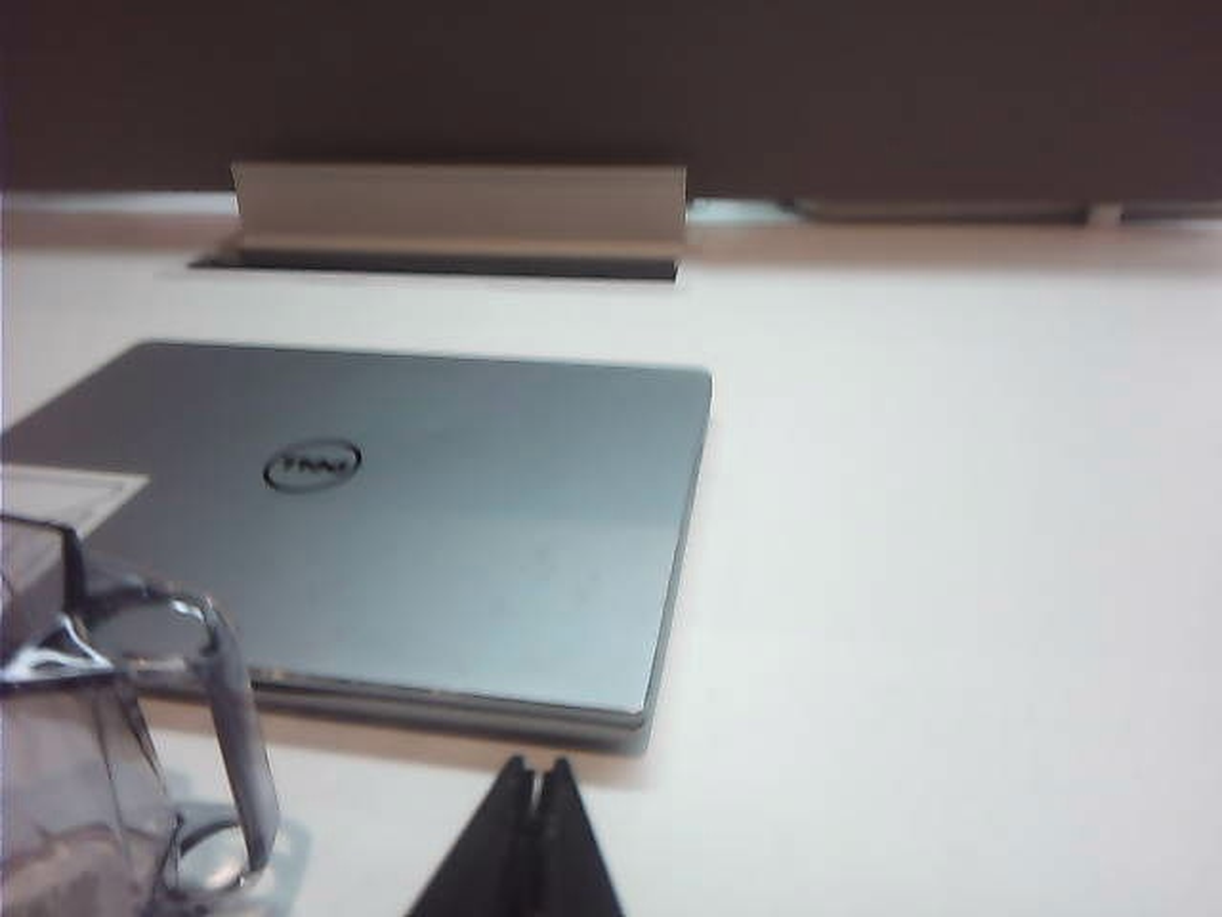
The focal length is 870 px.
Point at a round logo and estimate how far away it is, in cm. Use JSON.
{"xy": [308, 467], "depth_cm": 37.1}
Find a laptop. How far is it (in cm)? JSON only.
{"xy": [434, 539], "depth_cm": 32.7}
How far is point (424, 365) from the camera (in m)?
0.452
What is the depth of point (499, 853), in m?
0.081
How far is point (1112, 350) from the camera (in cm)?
49.2
